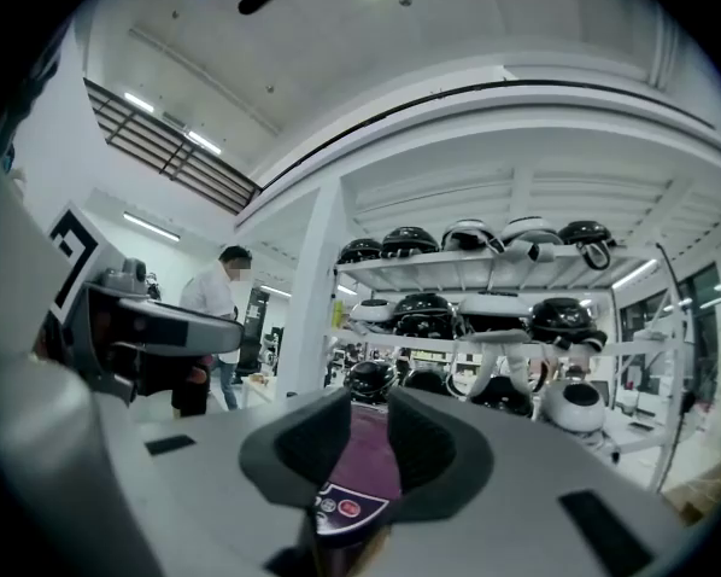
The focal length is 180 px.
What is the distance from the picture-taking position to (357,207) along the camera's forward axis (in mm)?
2060

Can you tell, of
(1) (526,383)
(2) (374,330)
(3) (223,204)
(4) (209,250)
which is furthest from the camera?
(4) (209,250)

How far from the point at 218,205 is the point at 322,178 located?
2484 mm

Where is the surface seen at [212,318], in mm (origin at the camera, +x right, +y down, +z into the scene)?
(-121, 23, 127)

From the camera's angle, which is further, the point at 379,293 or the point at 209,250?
the point at 209,250

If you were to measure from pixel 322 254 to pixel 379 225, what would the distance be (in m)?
1.364

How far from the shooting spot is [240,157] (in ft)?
13.011

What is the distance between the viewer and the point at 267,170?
399.7cm

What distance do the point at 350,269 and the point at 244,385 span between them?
5.929 feet

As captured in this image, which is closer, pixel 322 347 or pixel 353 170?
pixel 322 347

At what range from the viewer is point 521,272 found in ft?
2.637

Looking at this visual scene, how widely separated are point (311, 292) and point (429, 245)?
0.747 metres

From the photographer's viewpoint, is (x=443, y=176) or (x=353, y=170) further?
(x=443, y=176)

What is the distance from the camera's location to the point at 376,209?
2.041 meters

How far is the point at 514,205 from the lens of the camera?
137.2cm

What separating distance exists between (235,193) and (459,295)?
154.37 inches

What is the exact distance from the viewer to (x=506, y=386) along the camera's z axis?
1.921 ft

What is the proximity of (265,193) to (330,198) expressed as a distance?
1.421 meters

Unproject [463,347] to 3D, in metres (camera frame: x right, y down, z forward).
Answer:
(0.421, 0.239, 0.657)

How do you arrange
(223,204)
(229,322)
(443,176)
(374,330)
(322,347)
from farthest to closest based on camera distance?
(223,204) > (443,176) > (322,347) > (374,330) > (229,322)

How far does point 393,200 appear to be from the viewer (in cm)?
187.2

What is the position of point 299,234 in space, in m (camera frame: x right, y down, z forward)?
(-0.965, -0.849, 2.769)

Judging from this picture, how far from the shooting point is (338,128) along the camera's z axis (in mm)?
2884
